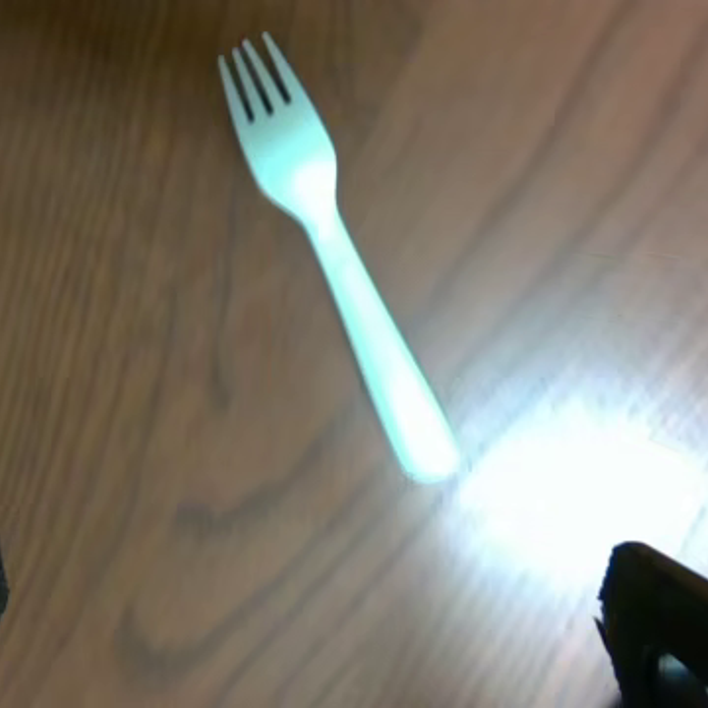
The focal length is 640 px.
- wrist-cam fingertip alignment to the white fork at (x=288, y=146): 0.3 centimeters to the left, 4.8 centimeters up
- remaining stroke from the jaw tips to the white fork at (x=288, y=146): 12.5 centimeters
